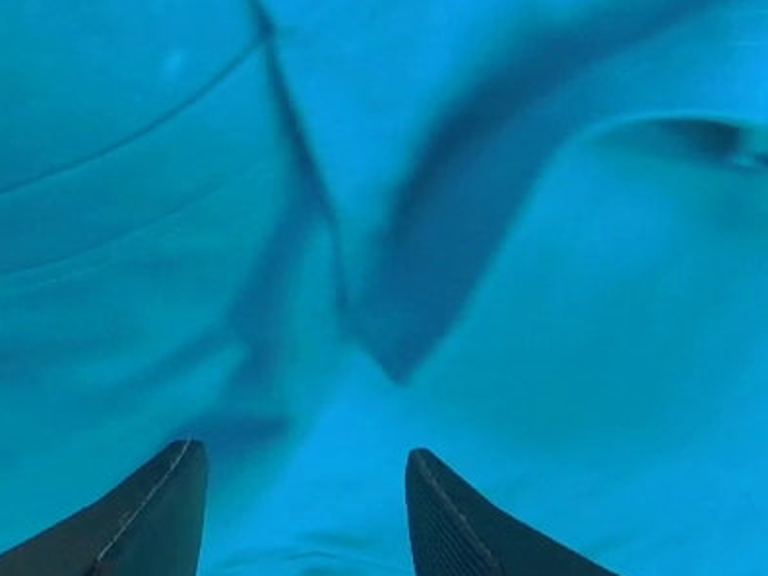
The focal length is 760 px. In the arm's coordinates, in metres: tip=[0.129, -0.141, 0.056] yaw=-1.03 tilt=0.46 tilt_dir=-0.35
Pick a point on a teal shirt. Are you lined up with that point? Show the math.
Teal shirt: at (524, 200)
Where the gripper would land: (240, 362)
Error right in the image ≈ 0.045 m
Error up in the image ≈ 0.048 m
Image right, in the arm's axes = (cos(yaw), sin(yaw)) = (cos(-1.03), sin(-1.03)) = (0.515, -0.857)
Image up, in the arm's axes = (-sin(yaw), cos(yaw)) = (0.857, 0.515)
Move = error right × image right + error up × image up = 0.045 × (0.515, -0.857) + 0.048 × (0.857, 0.515) = (0.064, -0.014) m
New position = tip + move = (0.129, -0.141) + (0.064, -0.014) = (0.193, -0.155) m
Distance to move = √(0.064² + (-0.014)²) = 0.066 m
Lined up (within 0.02 m)? 0.066 ≥ 0.02, so no
